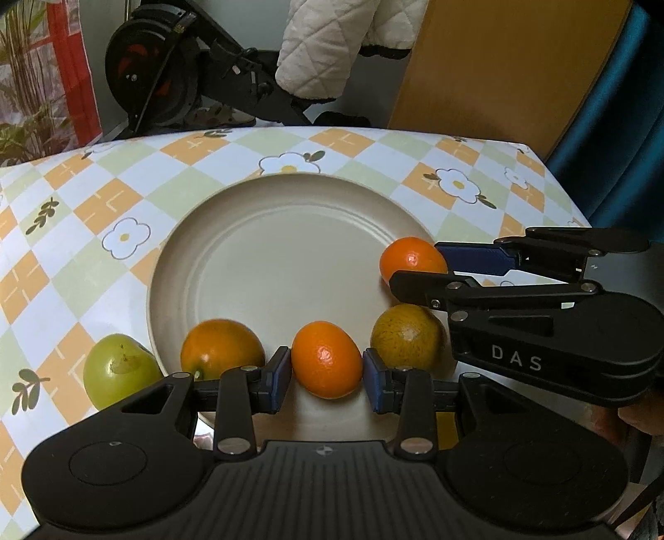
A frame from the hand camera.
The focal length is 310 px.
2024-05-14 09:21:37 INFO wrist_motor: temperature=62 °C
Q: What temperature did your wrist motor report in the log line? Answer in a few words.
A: 62 °C
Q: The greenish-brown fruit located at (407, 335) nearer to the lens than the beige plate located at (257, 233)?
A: Yes
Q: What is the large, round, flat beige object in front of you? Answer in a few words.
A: A plate.
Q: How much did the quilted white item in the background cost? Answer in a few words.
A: Can't tell from the photo.
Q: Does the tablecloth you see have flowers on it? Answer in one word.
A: Yes
